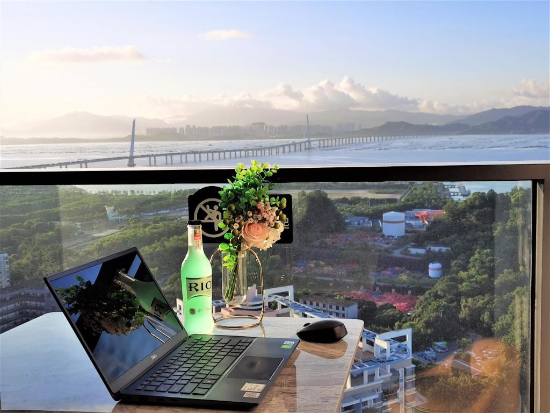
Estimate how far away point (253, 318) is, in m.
1.464
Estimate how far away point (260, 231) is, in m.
1.397
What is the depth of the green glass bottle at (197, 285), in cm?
129.2
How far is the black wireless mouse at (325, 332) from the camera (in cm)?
126.3
